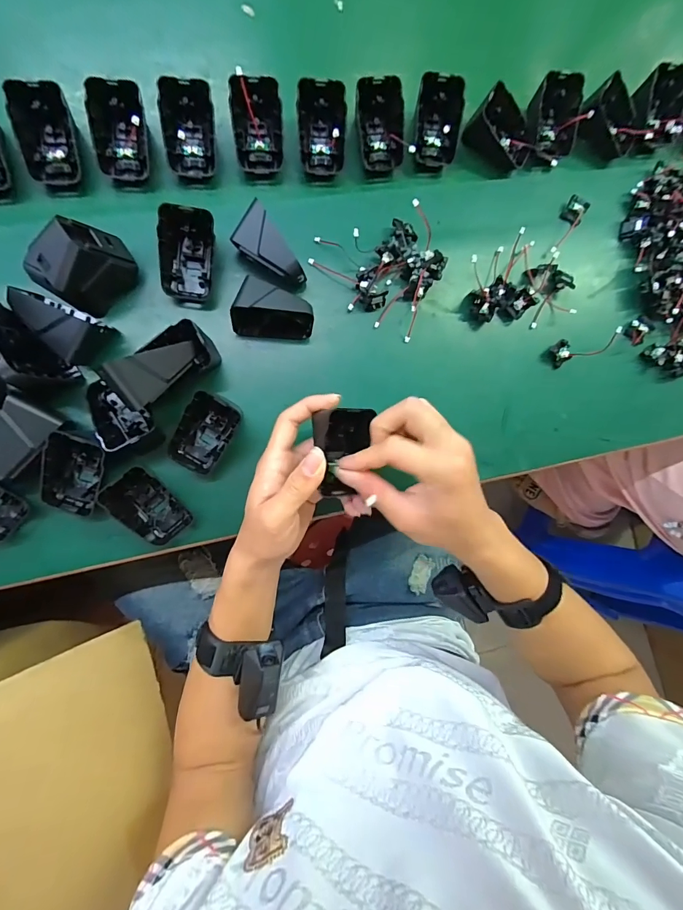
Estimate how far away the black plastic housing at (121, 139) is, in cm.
34.0
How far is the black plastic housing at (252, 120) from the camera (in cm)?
35.5
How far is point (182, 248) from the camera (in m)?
0.319
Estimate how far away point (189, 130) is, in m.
0.328
